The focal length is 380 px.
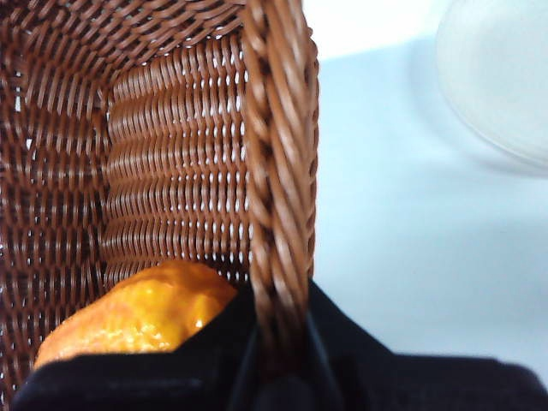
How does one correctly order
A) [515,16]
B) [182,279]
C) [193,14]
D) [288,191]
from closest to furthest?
[288,191], [182,279], [193,14], [515,16]

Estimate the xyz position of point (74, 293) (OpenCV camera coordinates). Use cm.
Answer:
(-12.0, 5.2, 22.4)

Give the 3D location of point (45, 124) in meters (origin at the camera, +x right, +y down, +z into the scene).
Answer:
(-0.132, -0.045, 0.219)

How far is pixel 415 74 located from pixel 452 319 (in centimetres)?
19.7

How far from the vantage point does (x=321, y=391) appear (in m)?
0.079

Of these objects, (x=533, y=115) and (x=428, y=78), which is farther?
(x=428, y=78)

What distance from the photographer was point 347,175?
32.2 centimetres

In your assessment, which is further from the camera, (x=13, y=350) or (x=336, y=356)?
(x=13, y=350)

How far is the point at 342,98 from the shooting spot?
348 mm

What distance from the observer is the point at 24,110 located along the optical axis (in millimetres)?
212

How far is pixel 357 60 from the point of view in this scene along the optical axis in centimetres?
35.4

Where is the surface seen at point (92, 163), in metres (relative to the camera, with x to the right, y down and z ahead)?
(-0.113, -0.024, 0.233)

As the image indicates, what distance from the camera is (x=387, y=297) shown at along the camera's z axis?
0.278 m

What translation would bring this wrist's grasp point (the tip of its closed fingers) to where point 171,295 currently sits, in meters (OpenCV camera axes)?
(-0.041, 0.004, 0.017)

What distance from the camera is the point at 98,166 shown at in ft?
0.768

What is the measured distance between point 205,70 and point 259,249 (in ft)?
0.427

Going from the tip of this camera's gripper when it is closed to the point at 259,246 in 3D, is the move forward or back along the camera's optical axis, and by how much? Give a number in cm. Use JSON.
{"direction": "back", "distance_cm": 2.7}

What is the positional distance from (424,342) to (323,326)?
0.654 feet

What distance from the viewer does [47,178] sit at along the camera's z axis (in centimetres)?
21.9

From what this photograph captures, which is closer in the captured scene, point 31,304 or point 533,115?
point 31,304

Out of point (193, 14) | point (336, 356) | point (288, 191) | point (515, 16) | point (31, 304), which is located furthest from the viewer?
point (515, 16)

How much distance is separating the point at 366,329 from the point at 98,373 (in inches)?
9.78

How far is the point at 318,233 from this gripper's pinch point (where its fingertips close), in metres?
0.195

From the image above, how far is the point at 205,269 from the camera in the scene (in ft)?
0.530

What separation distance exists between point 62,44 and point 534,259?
12.13 inches

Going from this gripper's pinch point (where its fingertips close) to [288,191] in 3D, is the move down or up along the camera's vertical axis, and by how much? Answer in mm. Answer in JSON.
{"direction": "up", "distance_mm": 33}

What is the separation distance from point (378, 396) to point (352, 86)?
12.86 inches
